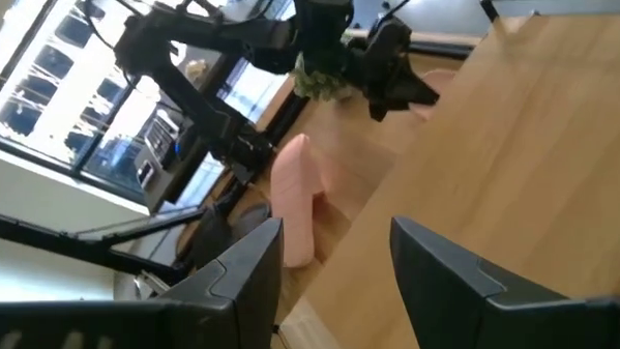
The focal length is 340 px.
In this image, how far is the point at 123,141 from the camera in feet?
11.261

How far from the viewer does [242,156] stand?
2.690 feet

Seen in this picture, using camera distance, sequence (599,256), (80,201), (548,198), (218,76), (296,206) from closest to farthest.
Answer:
(599,256)
(548,198)
(296,206)
(218,76)
(80,201)

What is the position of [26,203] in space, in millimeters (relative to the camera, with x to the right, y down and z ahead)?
(-2610, 267, 3053)

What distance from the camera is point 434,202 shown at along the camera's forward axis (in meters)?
0.300

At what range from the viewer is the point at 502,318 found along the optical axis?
0.055 meters

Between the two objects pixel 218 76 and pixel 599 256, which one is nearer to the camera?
pixel 599 256

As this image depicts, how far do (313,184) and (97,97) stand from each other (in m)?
3.407

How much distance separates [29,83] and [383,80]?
3679mm

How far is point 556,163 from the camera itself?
0.244 m

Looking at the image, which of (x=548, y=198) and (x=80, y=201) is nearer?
(x=548, y=198)

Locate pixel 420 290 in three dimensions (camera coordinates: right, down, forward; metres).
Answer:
(0.028, 0.029, 0.084)

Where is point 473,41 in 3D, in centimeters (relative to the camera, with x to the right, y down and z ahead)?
(26.1, -21.2, 53.2)

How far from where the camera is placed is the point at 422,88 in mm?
487

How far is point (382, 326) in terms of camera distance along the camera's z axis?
0.927 feet

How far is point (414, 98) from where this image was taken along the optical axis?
49.2 cm

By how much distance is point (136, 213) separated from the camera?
359.4 centimetres

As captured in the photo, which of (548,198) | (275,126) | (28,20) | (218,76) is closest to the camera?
(548,198)

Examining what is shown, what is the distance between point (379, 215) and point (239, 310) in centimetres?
28.7

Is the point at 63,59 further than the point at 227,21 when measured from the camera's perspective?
Yes

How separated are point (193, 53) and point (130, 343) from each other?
135.3 cm

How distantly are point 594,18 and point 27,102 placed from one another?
3959 mm

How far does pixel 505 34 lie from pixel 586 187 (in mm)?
176
